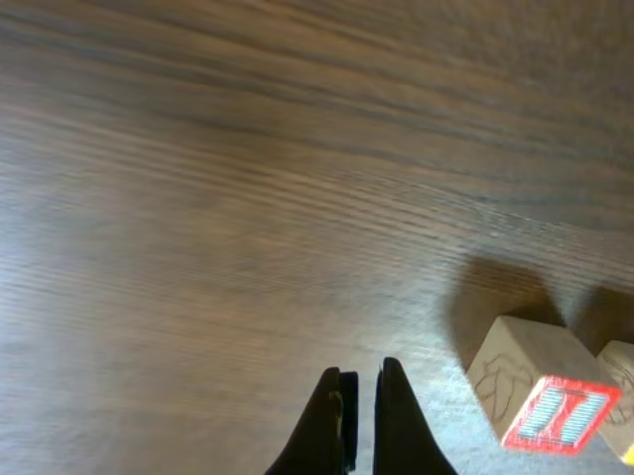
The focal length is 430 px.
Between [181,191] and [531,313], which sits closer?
[181,191]

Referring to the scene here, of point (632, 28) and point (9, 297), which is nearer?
point (632, 28)

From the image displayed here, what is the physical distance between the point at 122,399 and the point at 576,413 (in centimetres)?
15.0

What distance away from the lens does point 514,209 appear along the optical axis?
0.422ft

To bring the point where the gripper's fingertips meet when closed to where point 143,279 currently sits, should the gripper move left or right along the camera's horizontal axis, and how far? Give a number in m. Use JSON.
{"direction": "left", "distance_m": 0.059}

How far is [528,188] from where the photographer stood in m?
0.13

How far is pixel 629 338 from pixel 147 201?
0.576 ft

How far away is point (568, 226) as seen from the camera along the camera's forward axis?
0.13 metres

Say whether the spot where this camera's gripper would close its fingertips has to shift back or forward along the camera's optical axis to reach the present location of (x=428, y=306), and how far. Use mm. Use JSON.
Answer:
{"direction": "forward", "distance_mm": 47}

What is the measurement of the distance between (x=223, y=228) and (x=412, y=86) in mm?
66

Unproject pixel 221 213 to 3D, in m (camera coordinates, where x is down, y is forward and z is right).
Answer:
(-0.007, 0.126, -0.027)

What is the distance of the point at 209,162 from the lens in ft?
0.39

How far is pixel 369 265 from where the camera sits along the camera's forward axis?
5.30 inches

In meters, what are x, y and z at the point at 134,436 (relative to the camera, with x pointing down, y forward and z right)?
(0.072, 0.160, -0.066)

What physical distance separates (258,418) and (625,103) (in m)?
0.16

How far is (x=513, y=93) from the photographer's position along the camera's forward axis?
11.4 cm

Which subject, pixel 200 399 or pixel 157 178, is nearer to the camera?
pixel 157 178

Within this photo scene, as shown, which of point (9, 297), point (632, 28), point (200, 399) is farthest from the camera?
point (200, 399)

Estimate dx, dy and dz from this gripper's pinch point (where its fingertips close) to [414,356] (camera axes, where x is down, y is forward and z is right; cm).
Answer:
(0.9, 5.6, 2.8)

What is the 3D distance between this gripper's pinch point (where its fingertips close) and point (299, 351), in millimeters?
54

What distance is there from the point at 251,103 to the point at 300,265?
1.96 inches

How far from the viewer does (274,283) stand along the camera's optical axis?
0.445ft

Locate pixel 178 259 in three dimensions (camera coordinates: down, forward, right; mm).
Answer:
(7, 131, -41)

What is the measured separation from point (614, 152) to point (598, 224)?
2.4 centimetres

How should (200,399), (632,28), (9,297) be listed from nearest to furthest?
(632,28) < (9,297) < (200,399)

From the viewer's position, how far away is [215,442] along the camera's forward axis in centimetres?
16.4

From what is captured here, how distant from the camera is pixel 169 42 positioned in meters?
0.11
